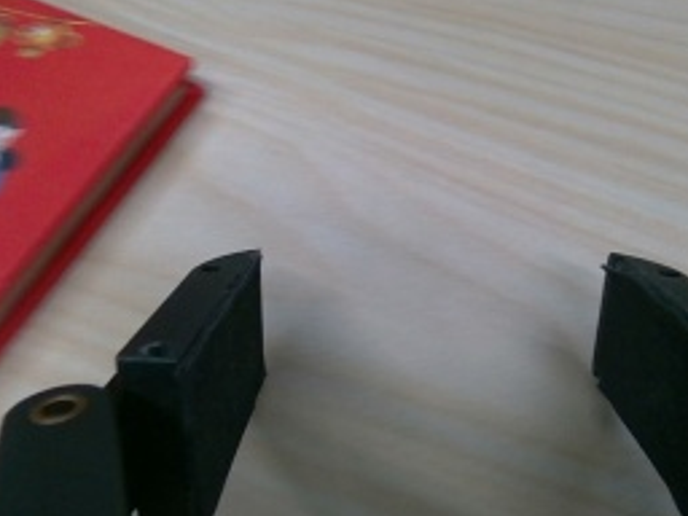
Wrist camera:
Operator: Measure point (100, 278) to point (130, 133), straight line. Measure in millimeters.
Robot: 30 millimeters.
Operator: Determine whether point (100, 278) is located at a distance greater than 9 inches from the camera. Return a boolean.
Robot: False
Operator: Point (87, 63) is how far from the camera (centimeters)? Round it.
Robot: 13 centimeters.
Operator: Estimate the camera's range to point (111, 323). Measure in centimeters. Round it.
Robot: 11 centimeters.
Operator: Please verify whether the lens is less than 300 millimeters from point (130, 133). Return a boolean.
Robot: True
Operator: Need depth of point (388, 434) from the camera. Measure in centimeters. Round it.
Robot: 10 centimeters.
